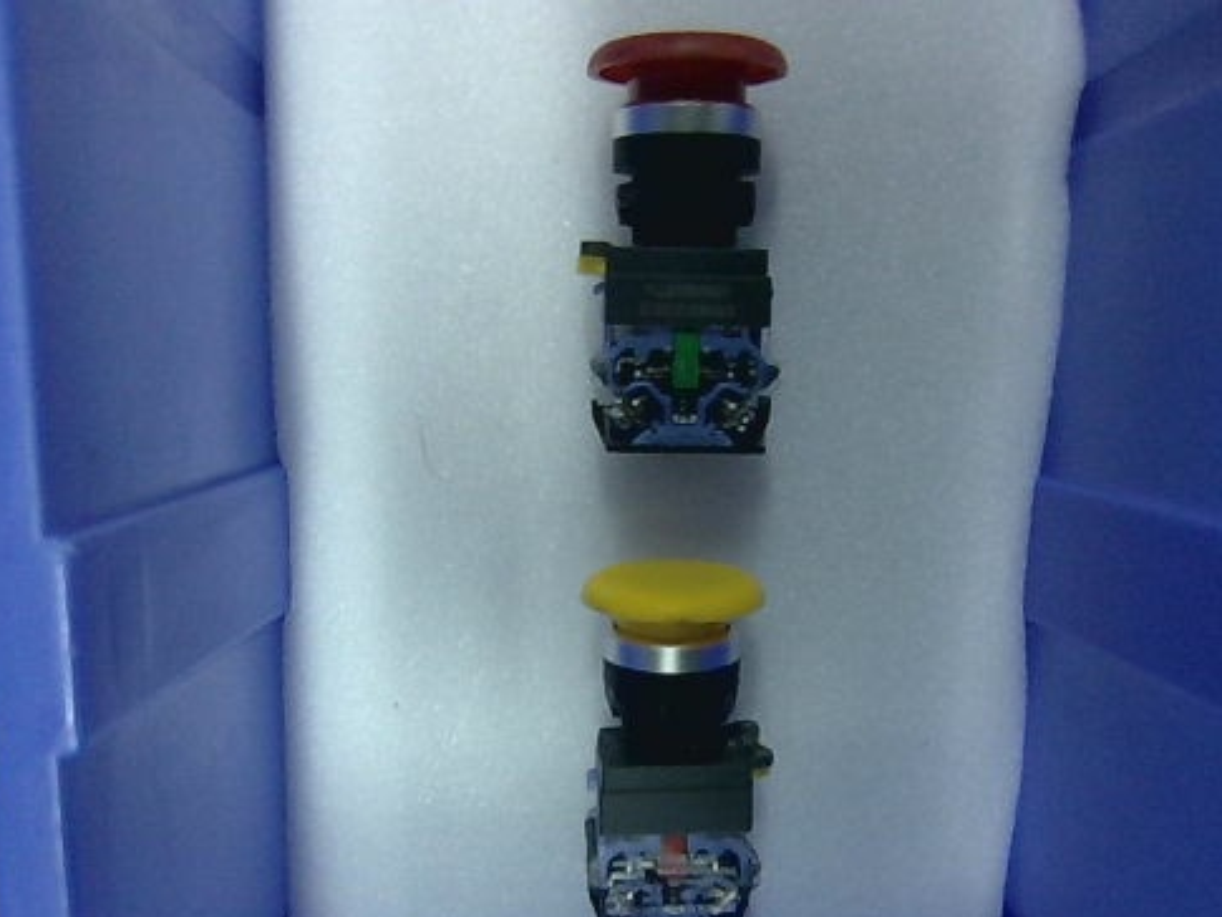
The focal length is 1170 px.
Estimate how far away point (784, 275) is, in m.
0.252
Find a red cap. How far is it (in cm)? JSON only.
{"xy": [689, 64], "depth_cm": 21.2}
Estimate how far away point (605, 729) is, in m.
0.263
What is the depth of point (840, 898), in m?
0.280
